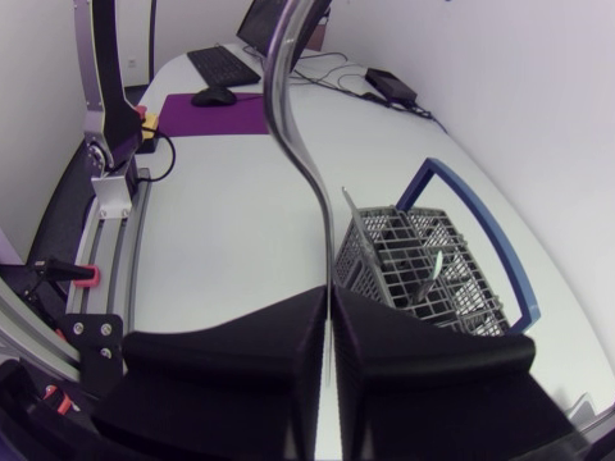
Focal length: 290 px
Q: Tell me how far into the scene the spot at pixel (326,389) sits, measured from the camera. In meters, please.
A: 0.309
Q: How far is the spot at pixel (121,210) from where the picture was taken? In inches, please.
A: 14.6
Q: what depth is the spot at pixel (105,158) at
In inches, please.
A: 12.8
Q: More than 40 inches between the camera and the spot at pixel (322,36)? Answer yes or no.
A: yes
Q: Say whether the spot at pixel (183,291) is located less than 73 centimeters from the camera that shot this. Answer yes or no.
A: yes
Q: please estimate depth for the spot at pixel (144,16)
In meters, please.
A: 1.718
